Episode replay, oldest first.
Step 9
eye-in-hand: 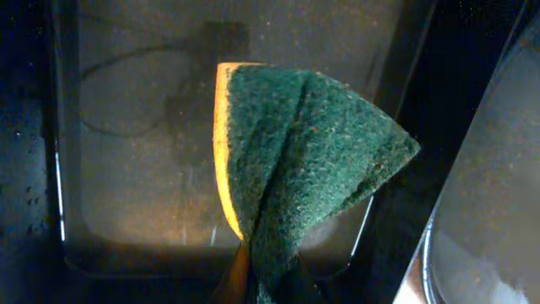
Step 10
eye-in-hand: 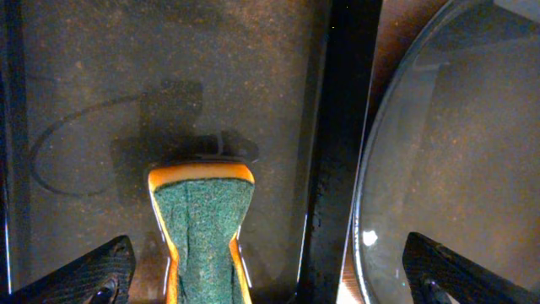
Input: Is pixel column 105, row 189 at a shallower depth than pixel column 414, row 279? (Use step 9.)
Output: yes
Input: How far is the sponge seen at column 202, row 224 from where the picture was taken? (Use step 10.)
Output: roughly 0.137 metres
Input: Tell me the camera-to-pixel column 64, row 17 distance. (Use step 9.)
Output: roughly 0.112 metres
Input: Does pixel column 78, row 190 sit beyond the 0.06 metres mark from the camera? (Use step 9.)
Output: yes
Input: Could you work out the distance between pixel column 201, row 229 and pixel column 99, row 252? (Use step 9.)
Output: roughly 0.056 metres
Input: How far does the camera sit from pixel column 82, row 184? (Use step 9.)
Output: roughly 0.136 metres
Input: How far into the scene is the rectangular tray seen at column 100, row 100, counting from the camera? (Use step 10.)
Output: roughly 0.143 metres
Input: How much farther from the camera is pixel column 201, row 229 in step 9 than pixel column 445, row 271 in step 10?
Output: 0.084 metres
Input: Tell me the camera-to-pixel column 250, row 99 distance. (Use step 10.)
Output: roughly 0.168 metres
